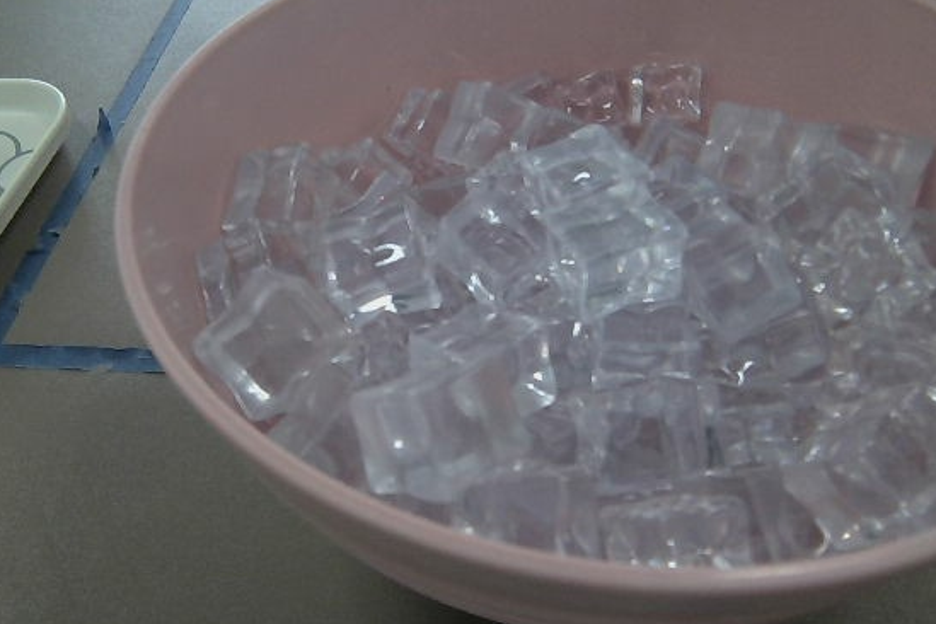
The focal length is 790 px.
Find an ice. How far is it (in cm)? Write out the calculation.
Pixel: (282, 329)
Edge pixels: (226, 385), (317, 293)
Size in the image = √((317 − 226)² + (385 − 293)²) = 129 px
Physical size ≈ 2.8 cm
Depth = focal length × physical size / size in the image = 790 × 2.8 / 129 = 17.1 cm
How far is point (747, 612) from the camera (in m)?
0.112
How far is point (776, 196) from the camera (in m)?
0.195
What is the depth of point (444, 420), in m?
0.146
